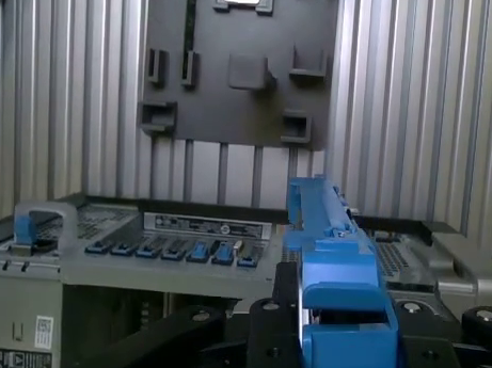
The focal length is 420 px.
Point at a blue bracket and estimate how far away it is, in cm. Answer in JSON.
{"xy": [347, 356], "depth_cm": 9.9}
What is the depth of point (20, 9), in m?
0.46
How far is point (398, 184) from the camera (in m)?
0.47
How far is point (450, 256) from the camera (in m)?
0.36
